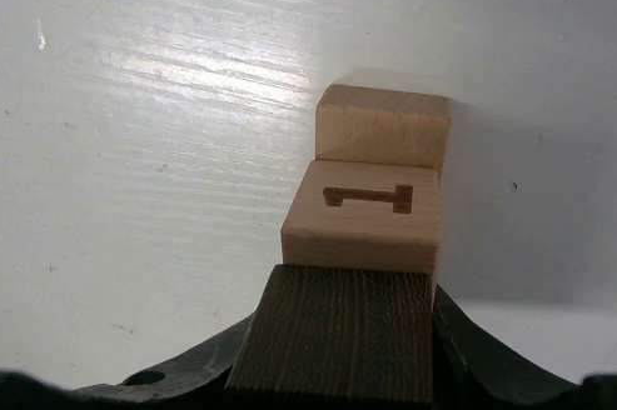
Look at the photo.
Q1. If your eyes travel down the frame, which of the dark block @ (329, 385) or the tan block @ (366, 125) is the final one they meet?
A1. the dark block

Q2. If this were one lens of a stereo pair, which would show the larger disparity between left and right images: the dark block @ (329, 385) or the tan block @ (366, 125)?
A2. the dark block

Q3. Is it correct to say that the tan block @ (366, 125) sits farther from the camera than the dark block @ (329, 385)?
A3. yes

